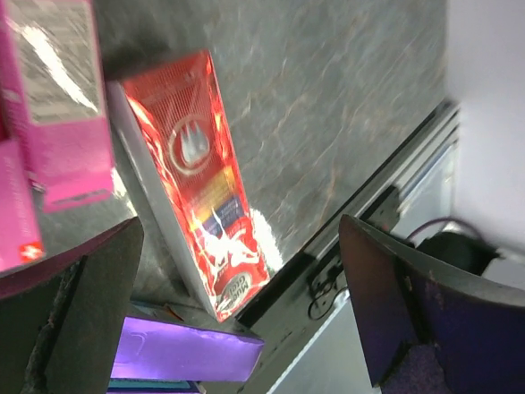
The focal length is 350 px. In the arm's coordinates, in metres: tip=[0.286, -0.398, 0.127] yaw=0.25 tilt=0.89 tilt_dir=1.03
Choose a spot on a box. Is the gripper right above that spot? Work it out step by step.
Box: at (37, 5)
Spot straight below the gripper: (151, 183)
Error right in the image ~ -0.048 m
Error up in the image ~ 0.090 m
Image right, in the arm's axes = (cos(yaw), sin(yaw)) = (cos(0.25), sin(0.25)) = (0.969, 0.247)
Image up, in the arm's axes = (-sin(yaw), cos(yaw)) = (-0.247, 0.969)
Move = error right * image right + error up * image up = -0.048 * (0.969, 0.247) + 0.090 * (-0.247, 0.969) = (-0.069, 0.075) m
Goal = tip + move = (0.286, -0.398) + (-0.069, 0.075) = (0.217, -0.323) m
Distance to move = sqrt((-0.069)**2 + 0.075**2) = 0.102 m
Lined up (within 0.02 m)? 0.102 >= 0.02, so no
